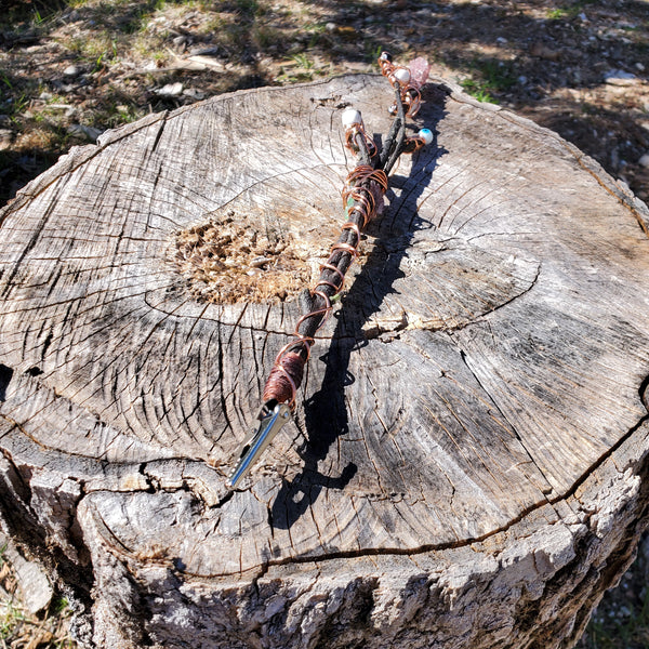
Question: If I'm looking through this camera, how far away is the copper wire wrapping at (304,343) (cm)?
Answer: 39.0 centimeters

